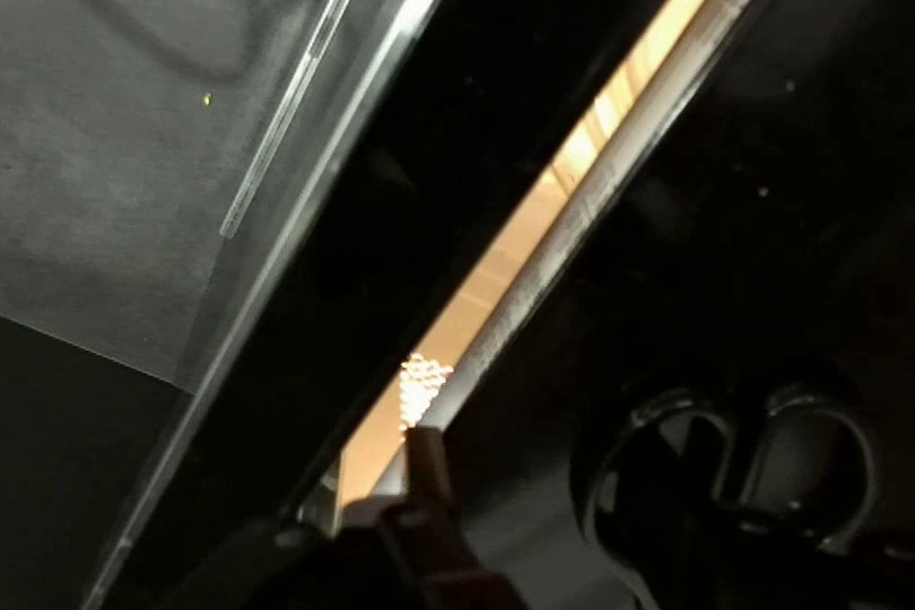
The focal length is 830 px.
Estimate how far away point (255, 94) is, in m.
0.445
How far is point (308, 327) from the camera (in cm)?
15.4
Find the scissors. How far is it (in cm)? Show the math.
Location: (763, 453)
Edges: (597, 548), (858, 413)
Size in pixels = √((858 - 597)² + (548 - 413)²) = 294 px
Actual size ≈ 5.3 cm
Depth = focal length × actual size / size in pixels = 830 × 5.3 / 294 = 15.0 cm
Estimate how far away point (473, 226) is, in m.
0.141
